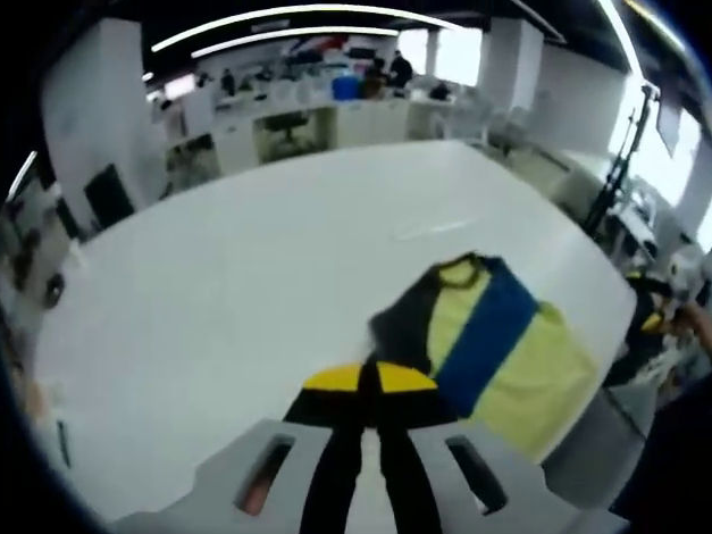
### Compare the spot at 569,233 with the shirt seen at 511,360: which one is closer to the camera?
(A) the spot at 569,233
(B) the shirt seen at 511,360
B

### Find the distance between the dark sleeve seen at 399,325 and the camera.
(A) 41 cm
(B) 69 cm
A

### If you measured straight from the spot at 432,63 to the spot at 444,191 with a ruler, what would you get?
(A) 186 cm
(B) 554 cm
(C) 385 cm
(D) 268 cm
B

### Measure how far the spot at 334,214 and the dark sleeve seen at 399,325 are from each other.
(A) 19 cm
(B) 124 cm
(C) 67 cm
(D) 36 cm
D

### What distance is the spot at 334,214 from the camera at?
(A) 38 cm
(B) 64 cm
B

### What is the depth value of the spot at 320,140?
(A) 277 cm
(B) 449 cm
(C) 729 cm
A

